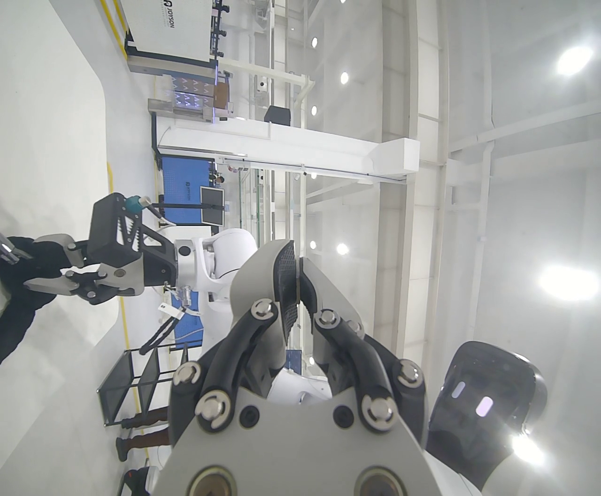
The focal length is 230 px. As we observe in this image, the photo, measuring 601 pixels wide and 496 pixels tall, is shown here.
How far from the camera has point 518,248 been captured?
3119 millimetres

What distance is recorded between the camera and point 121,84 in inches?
92.09

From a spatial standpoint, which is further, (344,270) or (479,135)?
(344,270)

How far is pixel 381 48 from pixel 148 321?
6.128 metres

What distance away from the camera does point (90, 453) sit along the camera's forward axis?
1.404 m

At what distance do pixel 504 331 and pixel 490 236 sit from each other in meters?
1.525

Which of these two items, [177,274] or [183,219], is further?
[183,219]

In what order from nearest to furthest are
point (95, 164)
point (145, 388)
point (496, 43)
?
point (95, 164)
point (145, 388)
point (496, 43)

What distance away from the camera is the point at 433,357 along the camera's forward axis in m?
4.287

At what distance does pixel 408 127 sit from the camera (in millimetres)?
4023

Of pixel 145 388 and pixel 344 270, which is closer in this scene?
pixel 145 388

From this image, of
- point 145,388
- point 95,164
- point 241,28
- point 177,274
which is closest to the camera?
point 177,274

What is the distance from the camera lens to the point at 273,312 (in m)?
0.087

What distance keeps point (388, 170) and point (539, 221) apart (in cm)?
228.9

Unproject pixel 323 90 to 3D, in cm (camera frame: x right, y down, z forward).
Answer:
(58.4, -375.6, 489.1)

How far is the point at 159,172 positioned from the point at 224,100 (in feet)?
5.308

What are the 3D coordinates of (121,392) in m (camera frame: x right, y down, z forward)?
(-1.730, 1.325, 2.075)

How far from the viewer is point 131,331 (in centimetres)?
260.3

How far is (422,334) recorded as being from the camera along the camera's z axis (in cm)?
421.1

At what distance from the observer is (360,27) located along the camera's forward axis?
4.152m

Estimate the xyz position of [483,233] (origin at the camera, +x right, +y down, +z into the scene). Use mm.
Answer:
(2986, -397, 3471)

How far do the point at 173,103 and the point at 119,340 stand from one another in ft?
11.245

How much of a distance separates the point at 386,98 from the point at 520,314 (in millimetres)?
4306
